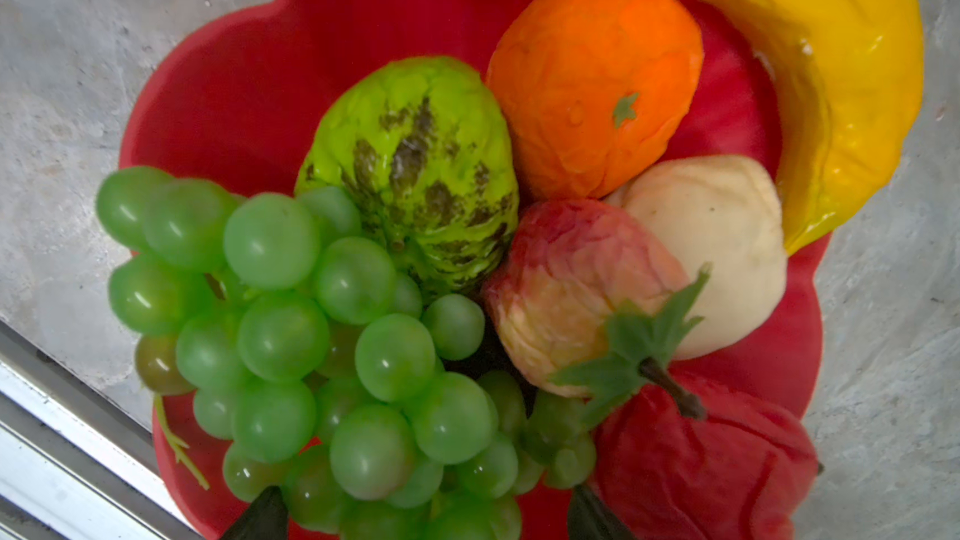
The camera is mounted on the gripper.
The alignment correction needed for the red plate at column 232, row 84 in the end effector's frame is 2.2 inches to the left and 3.4 inches up.
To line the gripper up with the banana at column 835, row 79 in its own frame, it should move 4.6 inches to the right and 3.5 inches up.
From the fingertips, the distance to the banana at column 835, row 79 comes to 6.3 inches.
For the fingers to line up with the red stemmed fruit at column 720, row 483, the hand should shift 3.4 inches to the right.
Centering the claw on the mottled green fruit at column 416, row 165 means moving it 0.1 inches to the left and 2.8 inches up.
